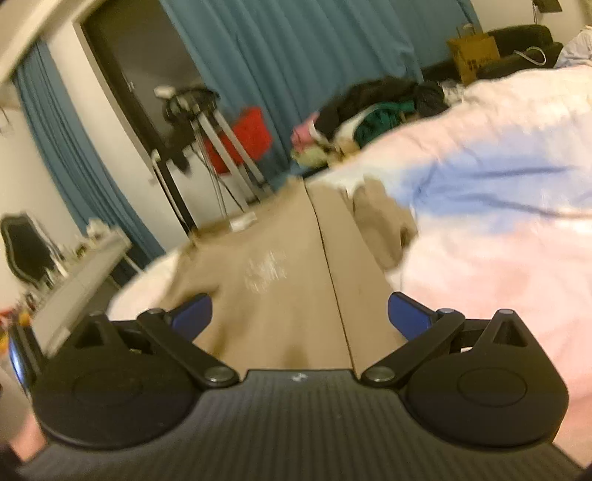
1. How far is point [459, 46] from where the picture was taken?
about 42.4 in
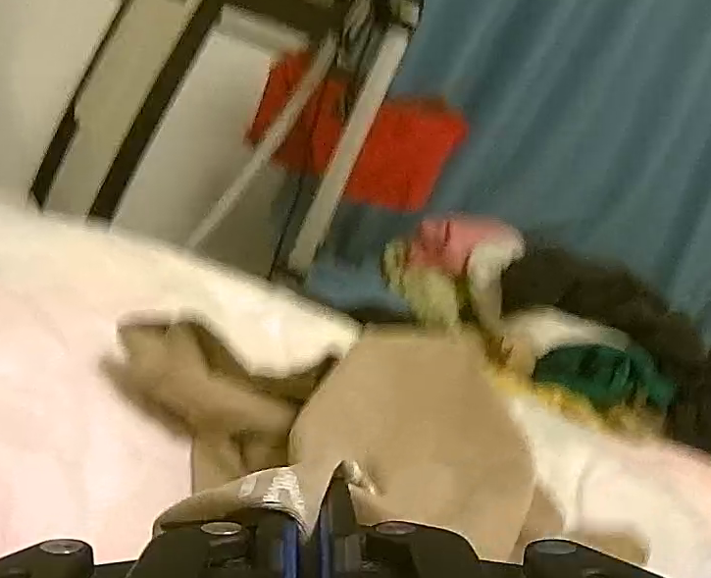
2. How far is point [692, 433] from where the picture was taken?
about 51.6 in
